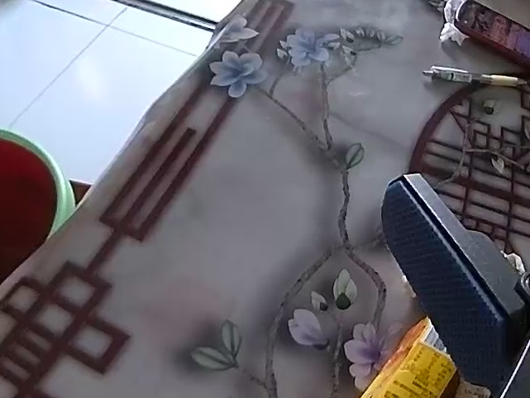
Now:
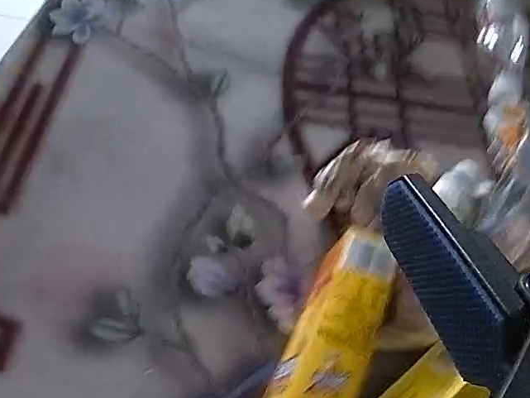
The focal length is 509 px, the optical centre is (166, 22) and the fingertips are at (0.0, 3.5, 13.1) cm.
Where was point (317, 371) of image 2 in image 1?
out of view
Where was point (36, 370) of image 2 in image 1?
[133, 379]
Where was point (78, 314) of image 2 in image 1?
[183, 339]
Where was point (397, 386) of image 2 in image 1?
out of view
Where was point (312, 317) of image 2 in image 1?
[384, 380]
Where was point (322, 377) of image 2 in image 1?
out of view
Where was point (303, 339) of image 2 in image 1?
out of view
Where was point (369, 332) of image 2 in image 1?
out of view
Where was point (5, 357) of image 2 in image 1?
[108, 363]
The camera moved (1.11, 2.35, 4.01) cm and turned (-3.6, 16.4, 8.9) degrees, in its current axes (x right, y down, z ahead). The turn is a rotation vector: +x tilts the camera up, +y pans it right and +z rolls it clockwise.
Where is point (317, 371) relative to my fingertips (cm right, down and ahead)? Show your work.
Match in image 1: out of view, so can't triangulate
Estimated depth: about 20.7 cm
Right of the camera: about 7.7 cm
Down from the camera: about 17.8 cm
From the fingertips = (right, down, depth) - fingertips = (7.7, 17.8, 20.7) - (0.0, 3.5, 13.1) = (7.7, 14.3, 7.6) cm
Would the fingertips close on that exact spot? no
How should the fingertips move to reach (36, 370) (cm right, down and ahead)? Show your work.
Match in image 1: (133, 379)
Lens distortion: too large to triangulate
Estimated depth: about 24.7 cm
Right of the camera: about -7.8 cm
Down from the camera: about 21.0 cm
From the fingertips = (right, down, depth) - fingertips = (-7.8, 21.0, 24.7) - (0.0, 3.5, 13.1) = (-7.8, 17.5, 11.6) cm
Would the fingertips close on that exact spot? no
